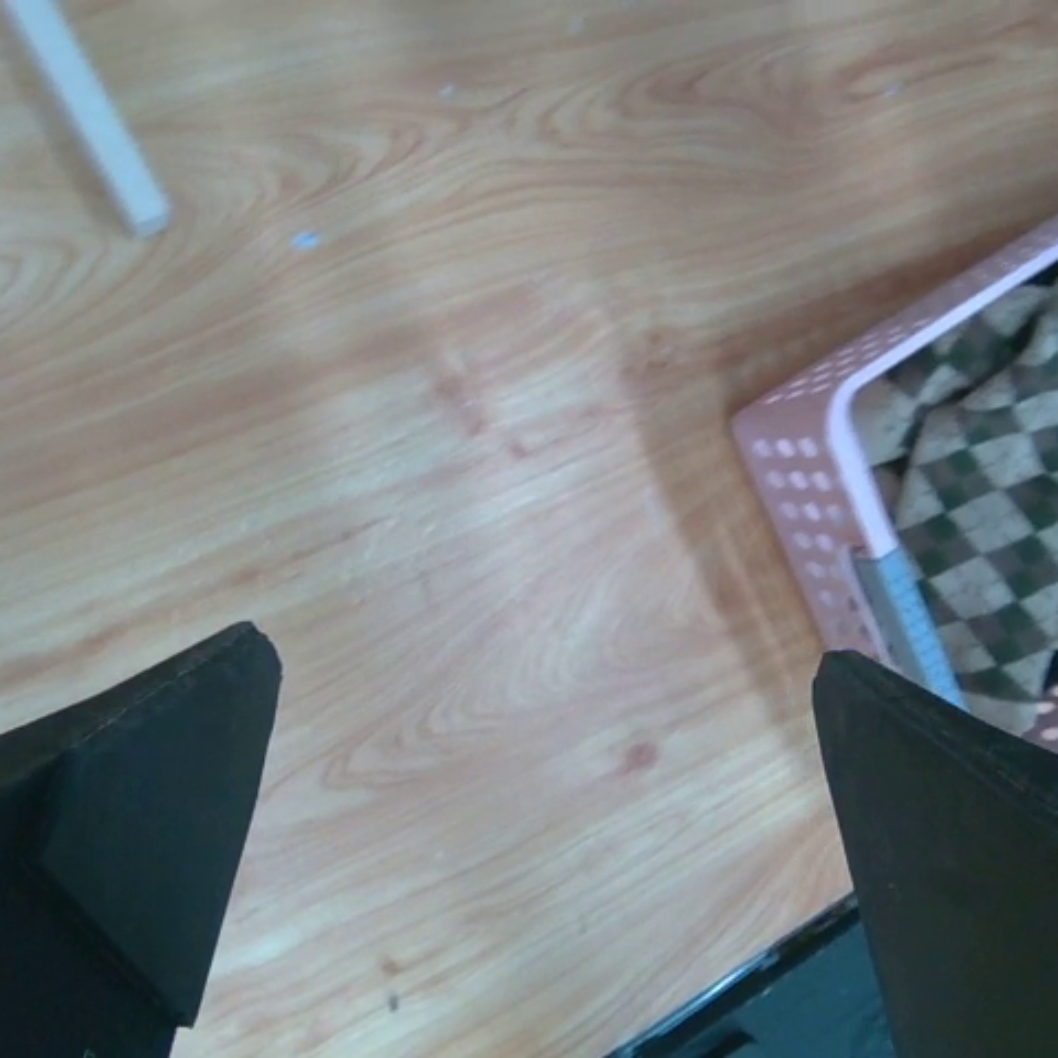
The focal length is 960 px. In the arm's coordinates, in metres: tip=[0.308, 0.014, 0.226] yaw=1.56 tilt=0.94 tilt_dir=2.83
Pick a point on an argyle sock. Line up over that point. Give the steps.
Argyle sock: at (1003, 486)
Going straight down, the gripper lands at: (325, 590)
Gap right in the picture: about 0.285 m
Gap up in the picture: about 0.047 m
Picture right, in the arm's axes = (cos(yaw), sin(yaw)) = (cos(1.56), sin(1.56)) = (0.011, 1.000)
Picture up, in the arm's axes = (-sin(yaw), cos(yaw)) = (-1.000, 0.011)
Move = gap right * picture right + gap up * picture up = 0.285 * (0.011, 1.000) + 0.047 * (-1.000, 0.011) = (-0.044, 0.286) m
Goal = tip + move = (0.308, 0.014) + (-0.044, 0.286) = (0.264, 0.300) m
Length of the move = sqrt((-0.044)^2 + 0.286^2) = 0.289 m
Lined up already (within 0.02 m)? 0.289 >= 0.02, so no
